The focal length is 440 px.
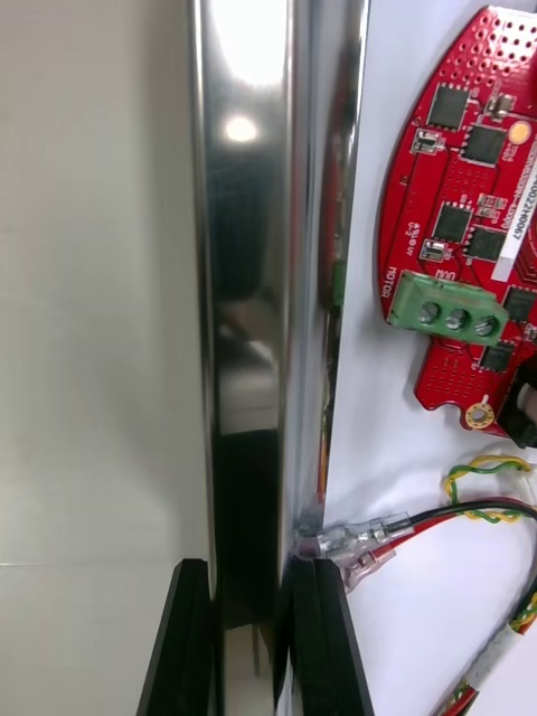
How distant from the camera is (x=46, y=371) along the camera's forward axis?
100mm

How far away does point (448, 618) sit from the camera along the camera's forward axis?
13.2 cm

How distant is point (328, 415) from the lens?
0.111 meters

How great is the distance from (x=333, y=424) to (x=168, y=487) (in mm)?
45

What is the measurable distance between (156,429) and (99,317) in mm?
30

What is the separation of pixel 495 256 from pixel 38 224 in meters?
0.094

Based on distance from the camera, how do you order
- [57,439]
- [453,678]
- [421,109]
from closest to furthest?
[421,109] → [57,439] → [453,678]

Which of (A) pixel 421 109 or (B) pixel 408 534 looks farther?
(B) pixel 408 534

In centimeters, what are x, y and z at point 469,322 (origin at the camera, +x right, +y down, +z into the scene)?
(4.3, -0.7, 9.0)

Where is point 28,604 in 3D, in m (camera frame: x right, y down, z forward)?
(-0.067, 0.072, 0.126)

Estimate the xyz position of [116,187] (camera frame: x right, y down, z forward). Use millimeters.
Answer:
(-28, -34, 87)

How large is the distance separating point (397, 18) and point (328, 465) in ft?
0.323

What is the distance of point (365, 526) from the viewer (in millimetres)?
121

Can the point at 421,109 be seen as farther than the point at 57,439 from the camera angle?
No

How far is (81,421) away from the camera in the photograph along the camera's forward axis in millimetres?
105

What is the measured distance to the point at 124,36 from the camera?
7.8cm

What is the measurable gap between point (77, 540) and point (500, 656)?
134mm

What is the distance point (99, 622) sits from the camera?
0.425 feet

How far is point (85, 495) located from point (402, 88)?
0.117 m

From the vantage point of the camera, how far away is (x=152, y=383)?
102 millimetres

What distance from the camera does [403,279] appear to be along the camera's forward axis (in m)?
0.092

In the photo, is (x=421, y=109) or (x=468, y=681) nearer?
(x=421, y=109)

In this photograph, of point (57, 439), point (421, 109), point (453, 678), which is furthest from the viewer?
point (453, 678)
